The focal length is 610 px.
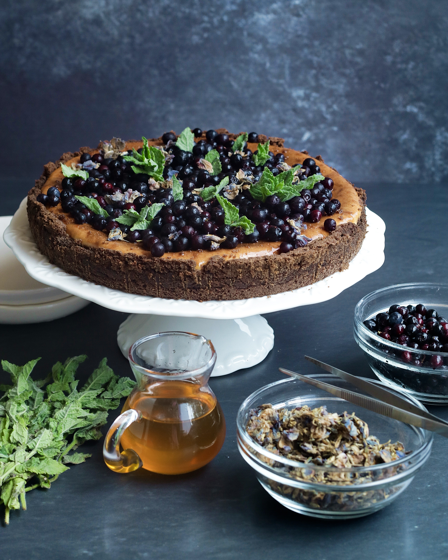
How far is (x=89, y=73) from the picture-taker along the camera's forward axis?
4.54 m

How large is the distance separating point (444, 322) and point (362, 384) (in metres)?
0.57

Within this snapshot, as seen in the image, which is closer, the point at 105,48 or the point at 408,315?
the point at 408,315

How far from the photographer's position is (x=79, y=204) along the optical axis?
218cm

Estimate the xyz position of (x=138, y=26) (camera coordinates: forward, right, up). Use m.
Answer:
(4.39, -0.61, 1.82)

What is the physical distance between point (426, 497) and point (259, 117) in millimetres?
3590

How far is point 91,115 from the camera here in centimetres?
472

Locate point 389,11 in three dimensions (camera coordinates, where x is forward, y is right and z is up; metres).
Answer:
(4.27, 1.15, 1.87)

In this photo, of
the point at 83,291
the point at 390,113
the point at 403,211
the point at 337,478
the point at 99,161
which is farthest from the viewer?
the point at 390,113

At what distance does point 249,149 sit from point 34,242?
102 centimetres

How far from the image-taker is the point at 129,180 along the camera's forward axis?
7.87 ft

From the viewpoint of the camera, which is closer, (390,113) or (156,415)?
(156,415)

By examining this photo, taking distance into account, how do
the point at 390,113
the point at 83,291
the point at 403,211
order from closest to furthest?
1. the point at 83,291
2. the point at 403,211
3. the point at 390,113

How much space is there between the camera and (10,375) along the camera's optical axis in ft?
7.06

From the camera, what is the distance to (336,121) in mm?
4703

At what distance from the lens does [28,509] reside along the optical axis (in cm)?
160

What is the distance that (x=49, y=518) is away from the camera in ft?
5.15

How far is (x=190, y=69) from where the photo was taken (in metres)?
4.55

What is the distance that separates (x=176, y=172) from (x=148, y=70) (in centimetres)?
247

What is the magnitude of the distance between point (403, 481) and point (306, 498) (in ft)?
0.74

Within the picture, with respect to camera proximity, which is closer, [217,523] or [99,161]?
[217,523]

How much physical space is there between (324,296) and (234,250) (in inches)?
12.6

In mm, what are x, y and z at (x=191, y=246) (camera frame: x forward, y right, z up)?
(1965, -103, 108)
